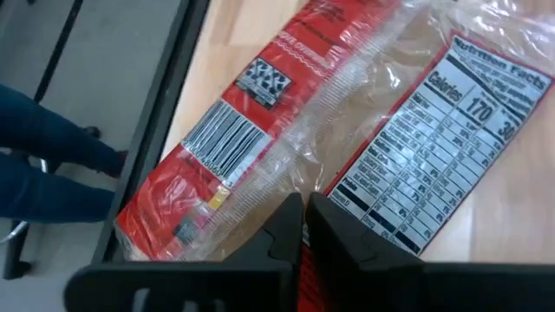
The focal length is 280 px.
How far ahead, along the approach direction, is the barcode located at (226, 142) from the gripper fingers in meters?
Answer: 0.007 m
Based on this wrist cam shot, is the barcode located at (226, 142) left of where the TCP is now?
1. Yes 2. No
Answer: 1.
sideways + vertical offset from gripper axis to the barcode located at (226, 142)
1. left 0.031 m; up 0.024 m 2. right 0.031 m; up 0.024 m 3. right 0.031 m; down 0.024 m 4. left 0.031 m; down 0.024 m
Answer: 1.
